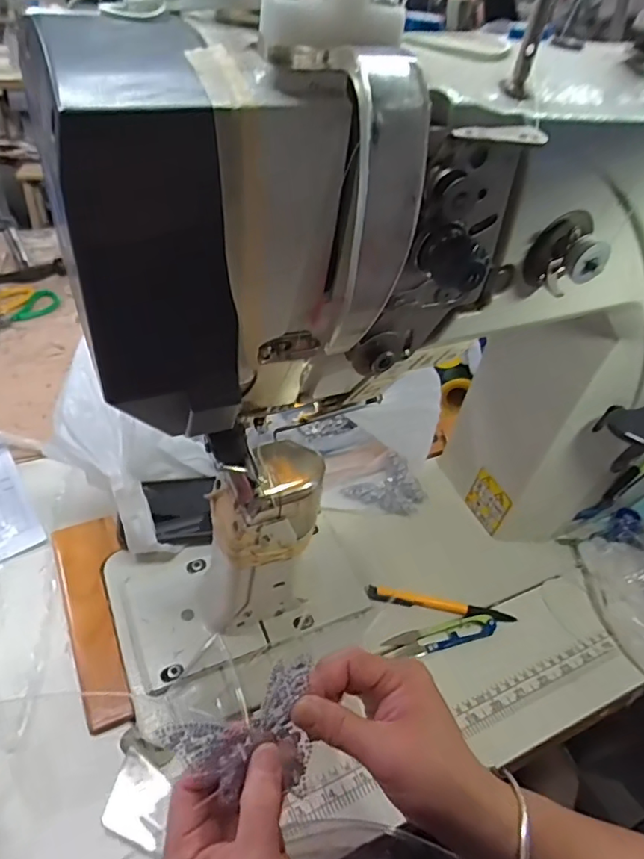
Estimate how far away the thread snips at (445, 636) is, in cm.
50.0
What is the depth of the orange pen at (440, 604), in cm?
51.6
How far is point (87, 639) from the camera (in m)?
0.478
